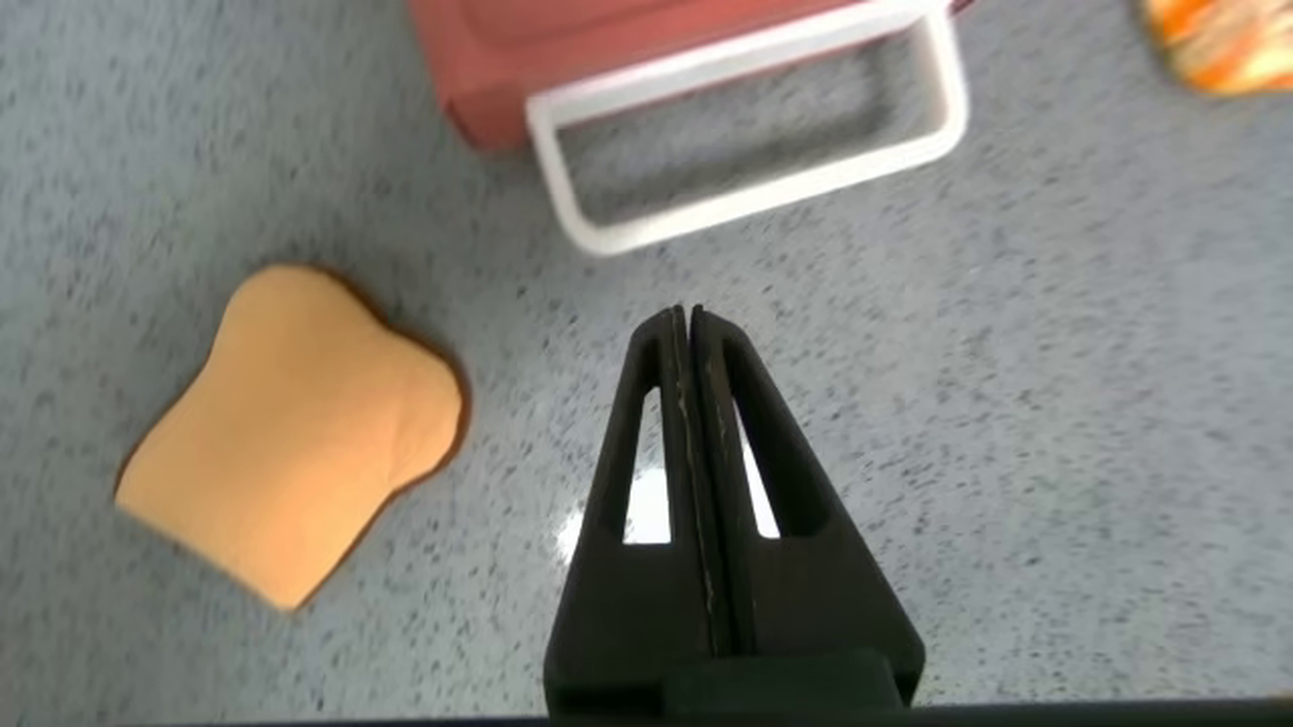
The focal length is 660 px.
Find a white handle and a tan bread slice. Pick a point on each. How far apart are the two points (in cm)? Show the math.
White handle: at (702, 67), depth ≈ 20.9 cm
Tan bread slice: at (312, 421), depth ≈ 23.5 cm
Difference in the image plane ≈ 18.1 cm
Depth difference = 23.5 - 20.9 = 2.6 cm
Total distance = √(difference in the image plane² + depth difference²) = √(18.1² + 2.6²) = 18.3 cm
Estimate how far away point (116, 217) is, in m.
0.24
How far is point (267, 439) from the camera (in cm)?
23.5
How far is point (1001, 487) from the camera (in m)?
0.29
